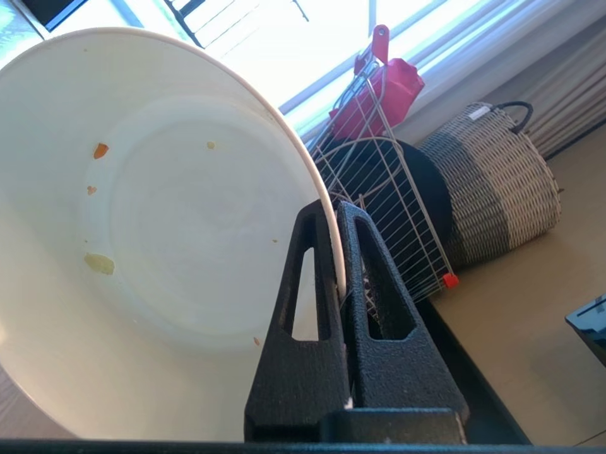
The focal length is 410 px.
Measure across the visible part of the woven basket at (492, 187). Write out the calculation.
Physical size ≈ 41.9 cm
Endpoints: (468, 105), (510, 249)
Apparent size = √((510 − 468)² + (249 − 105)²) = 150 px
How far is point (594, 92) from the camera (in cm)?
116.9
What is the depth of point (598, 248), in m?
0.971
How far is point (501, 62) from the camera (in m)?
1.151
